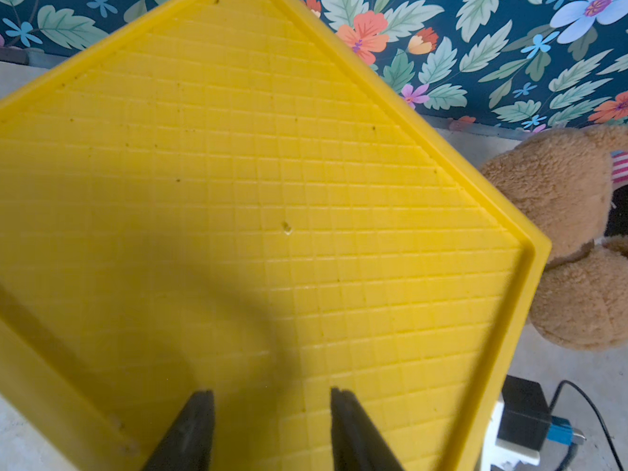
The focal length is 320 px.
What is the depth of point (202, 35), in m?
0.14
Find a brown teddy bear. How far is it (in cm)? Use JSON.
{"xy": [601, 278], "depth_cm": 33.4}
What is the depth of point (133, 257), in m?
0.11
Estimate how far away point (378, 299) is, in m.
0.12
